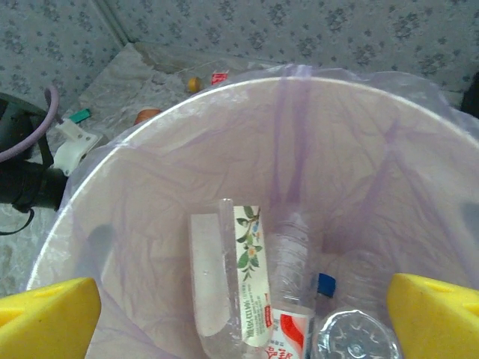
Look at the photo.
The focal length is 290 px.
How far must the arm move sideways so the gripper is aligned with the bin seen at (x=150, y=134)? Measure in centimeters. Leave out the unit. Positive means right. -6.5
Does the TCP fall short of the bin seen at (x=150, y=134) after 28 cm along its heading? (Y/N) N
Up or down, and how much, to bring the fingers in line with the bin seen at (x=150, y=134) in the wrist camera picture? Measure in centimeters. Leave out the unit. Positive means up. 1.2
